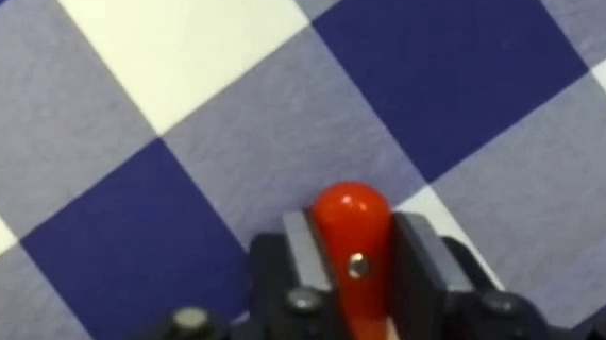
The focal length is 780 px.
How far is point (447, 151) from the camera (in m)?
0.17
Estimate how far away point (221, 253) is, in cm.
17.2
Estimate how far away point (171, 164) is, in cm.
17.0
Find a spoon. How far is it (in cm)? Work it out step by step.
Pixel: (352, 223)
Opposite edges: (341, 182), (386, 322)
Size in pixels = √((386 - 341)² + (322 - 182)²) = 147 px
Actual size ≈ 3.1 cm
Distance = focal length × actual size / size in pixels = 780 × 3.1 / 147 = 16.4 cm
